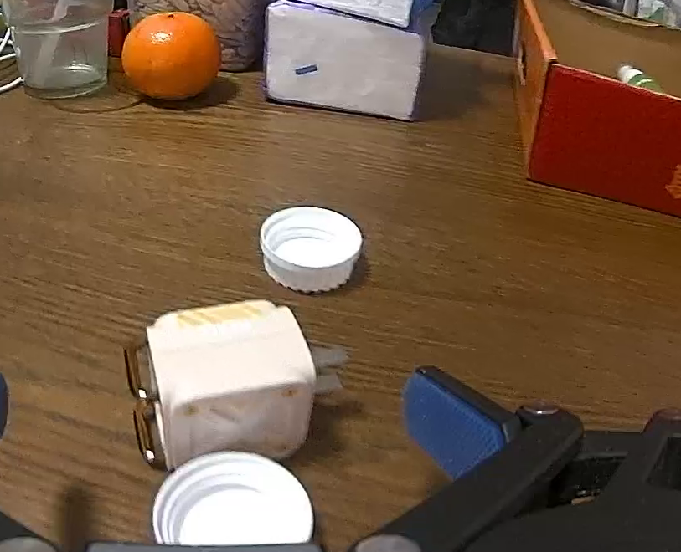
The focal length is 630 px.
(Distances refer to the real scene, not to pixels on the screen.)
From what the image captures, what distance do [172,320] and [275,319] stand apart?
30 millimetres

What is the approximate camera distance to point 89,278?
243 mm

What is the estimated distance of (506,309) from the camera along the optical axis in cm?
25.9

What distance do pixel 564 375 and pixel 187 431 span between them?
0.145 metres

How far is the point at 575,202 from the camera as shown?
33.6 cm

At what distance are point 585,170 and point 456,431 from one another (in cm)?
25.9

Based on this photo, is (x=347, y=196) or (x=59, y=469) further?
(x=347, y=196)

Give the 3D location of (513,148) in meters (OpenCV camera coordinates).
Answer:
(0.111, -0.078, 0.383)

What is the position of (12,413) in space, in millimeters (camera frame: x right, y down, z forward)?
(-106, 48, 184)

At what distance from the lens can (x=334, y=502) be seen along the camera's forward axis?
0.180m

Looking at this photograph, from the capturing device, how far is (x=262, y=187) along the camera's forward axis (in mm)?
312

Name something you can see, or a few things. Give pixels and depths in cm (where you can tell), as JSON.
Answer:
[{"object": "white charger plug", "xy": [230, 379], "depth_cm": 16.2}, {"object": "glass", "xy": [54, 13]}, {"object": "wooden table", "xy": [44, 197], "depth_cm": 28.5}]

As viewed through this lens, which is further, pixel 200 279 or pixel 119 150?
pixel 119 150

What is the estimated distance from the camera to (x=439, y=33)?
135.3cm

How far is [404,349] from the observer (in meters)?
0.234

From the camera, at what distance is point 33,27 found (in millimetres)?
338

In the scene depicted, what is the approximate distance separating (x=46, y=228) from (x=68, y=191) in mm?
33

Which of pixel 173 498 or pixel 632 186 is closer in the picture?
pixel 173 498
